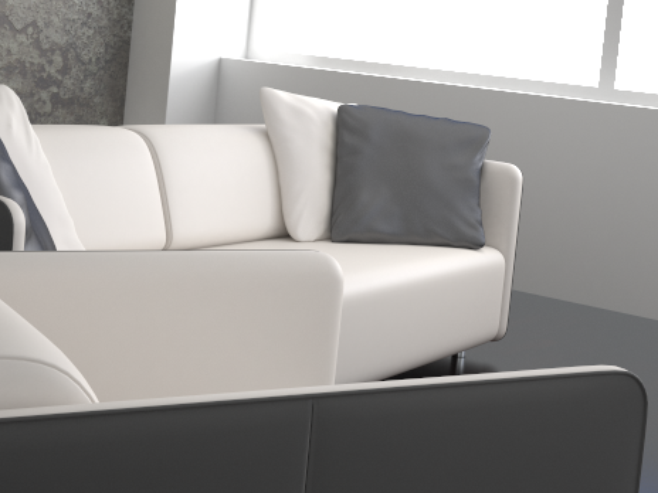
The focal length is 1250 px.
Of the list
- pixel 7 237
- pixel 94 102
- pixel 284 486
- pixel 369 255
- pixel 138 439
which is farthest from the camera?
pixel 94 102

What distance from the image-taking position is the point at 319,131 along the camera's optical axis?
4099 millimetres

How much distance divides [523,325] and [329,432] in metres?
3.62

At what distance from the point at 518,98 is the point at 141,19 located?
2.00 metres

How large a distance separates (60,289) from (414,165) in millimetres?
2380

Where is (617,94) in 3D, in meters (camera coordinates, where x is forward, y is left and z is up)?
(5.37, -1.27, 0.67)

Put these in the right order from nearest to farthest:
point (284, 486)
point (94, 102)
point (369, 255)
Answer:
point (284, 486) < point (369, 255) < point (94, 102)

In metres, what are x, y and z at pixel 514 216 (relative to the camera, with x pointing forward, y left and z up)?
(4.17, -0.62, 0.10)

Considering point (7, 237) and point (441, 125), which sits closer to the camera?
point (7, 237)

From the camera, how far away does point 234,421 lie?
3.98 feet

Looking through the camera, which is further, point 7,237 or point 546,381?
point 7,237

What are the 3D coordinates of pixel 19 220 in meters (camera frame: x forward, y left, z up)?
(2.34, 0.56, 0.05)

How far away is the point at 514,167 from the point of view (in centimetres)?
416

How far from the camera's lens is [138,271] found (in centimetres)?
190

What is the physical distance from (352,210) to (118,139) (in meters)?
0.86

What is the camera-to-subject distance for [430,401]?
52.2 inches

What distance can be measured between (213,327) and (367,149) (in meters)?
2.19

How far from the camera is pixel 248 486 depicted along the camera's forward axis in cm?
123

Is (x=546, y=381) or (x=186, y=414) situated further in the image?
(x=546, y=381)

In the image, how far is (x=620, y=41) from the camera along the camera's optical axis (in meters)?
5.35

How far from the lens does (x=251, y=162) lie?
393cm

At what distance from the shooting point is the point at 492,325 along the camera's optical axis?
415 centimetres

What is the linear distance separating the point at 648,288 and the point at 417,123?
5.01 ft
